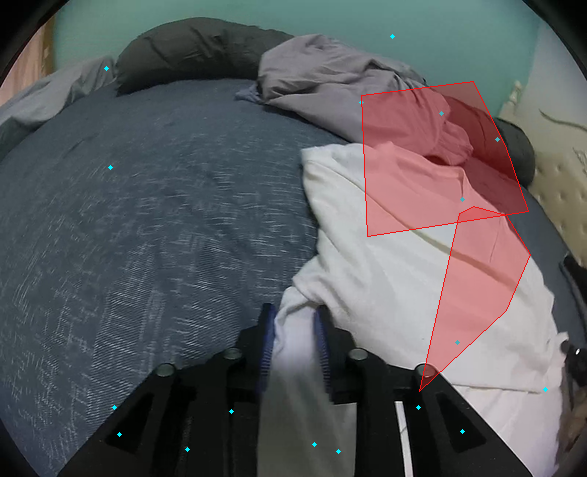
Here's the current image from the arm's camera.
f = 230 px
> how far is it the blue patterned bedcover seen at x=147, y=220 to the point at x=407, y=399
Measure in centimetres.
18.9 centimetres
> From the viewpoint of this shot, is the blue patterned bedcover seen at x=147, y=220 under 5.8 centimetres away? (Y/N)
N
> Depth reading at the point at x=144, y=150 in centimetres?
20.7 centimetres
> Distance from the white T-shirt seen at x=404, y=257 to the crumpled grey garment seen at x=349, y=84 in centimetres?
37.4 centimetres
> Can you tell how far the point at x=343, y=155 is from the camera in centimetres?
22.8 centimetres
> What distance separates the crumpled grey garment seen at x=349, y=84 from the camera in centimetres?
34.2 centimetres
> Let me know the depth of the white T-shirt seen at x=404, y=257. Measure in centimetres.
16.3 centimetres
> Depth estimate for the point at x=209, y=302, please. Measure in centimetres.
11.9 centimetres
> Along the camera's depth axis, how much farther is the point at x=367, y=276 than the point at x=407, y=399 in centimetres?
7.6 centimetres
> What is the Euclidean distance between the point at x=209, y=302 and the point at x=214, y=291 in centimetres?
0.8 centimetres
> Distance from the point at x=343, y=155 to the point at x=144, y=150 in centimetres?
23.4 centimetres
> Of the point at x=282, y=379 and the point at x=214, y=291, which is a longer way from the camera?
the point at x=214, y=291
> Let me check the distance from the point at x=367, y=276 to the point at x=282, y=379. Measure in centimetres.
8.1 centimetres
